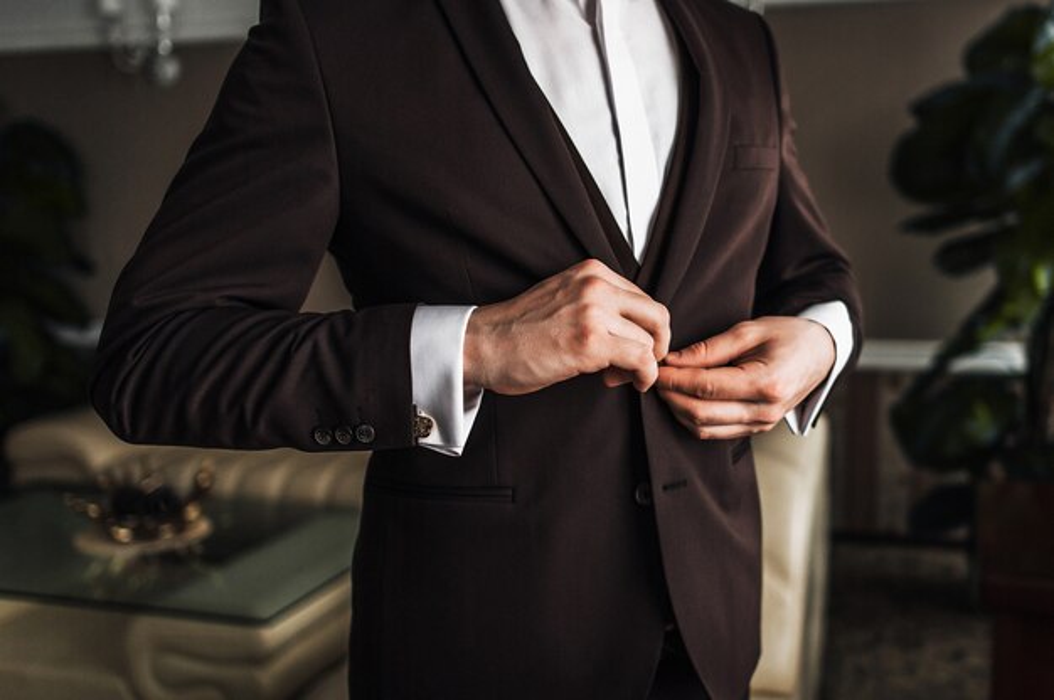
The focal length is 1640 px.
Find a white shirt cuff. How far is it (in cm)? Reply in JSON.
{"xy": [441, 376], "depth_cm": 115.2}
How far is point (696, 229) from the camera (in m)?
1.242
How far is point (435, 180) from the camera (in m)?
1.200
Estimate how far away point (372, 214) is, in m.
1.213
